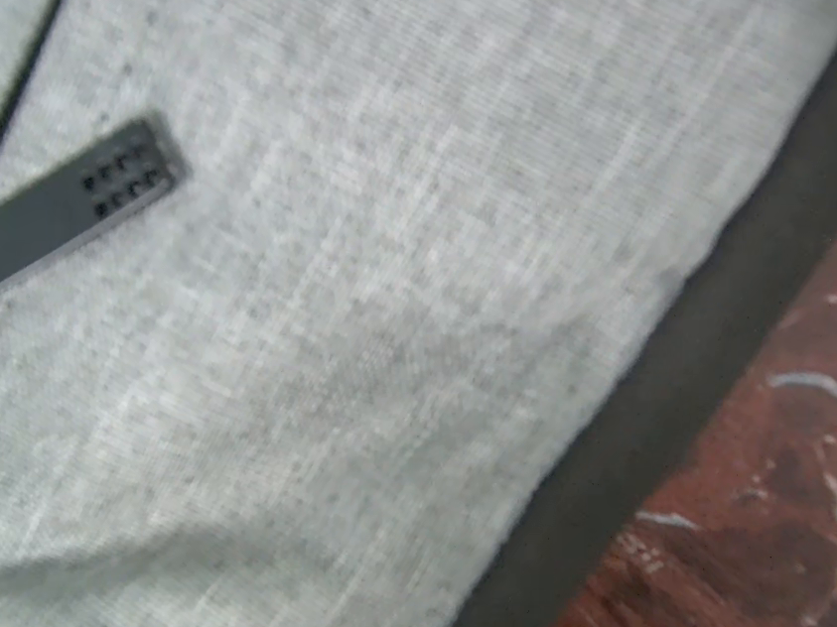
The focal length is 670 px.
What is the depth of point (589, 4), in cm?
7.6
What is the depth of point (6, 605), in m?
0.091
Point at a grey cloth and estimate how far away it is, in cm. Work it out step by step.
Position in the image: (472, 26)
Edge pixels: (61, 16), (644, 338)
Size in the image = √((644 - 61)² + (338 - 16)²) = 666 px
True size ≈ 8.3 cm
Distance = focal length × true size / size in the image = 670 × 8.3 / 666 = 8.3 cm
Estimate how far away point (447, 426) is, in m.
0.086
